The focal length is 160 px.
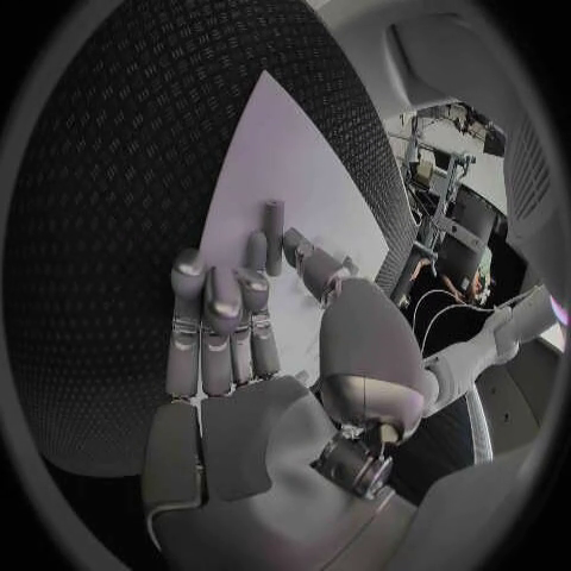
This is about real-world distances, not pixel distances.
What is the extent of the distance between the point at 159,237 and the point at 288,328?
170 mm

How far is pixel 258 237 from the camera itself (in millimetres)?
119

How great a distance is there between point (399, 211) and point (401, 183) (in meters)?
0.06

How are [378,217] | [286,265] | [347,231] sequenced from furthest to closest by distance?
[378,217]
[347,231]
[286,265]

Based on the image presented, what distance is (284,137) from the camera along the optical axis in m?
0.10

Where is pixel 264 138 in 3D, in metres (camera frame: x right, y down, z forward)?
(-0.011, -0.081, 0.093)

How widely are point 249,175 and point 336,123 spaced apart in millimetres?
98

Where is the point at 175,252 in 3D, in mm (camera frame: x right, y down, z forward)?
(-74, -18, 97)

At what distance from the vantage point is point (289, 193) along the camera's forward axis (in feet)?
0.41

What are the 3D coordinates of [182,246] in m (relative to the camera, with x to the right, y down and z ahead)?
(-0.069, -0.021, 0.099)

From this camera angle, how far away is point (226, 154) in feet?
0.28

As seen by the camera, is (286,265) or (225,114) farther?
(286,265)

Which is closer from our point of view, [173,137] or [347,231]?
[173,137]

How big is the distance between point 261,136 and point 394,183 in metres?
0.28

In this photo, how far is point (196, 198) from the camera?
0.297 ft

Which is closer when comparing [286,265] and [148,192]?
[148,192]

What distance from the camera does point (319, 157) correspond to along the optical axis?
4.88 inches

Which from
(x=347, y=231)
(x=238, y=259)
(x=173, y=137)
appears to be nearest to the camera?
(x=173, y=137)

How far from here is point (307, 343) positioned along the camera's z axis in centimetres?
27.1

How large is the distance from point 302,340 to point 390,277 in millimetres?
426

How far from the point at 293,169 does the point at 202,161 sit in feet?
0.23

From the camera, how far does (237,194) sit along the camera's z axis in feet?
0.33

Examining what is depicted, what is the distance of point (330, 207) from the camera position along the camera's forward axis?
158 mm
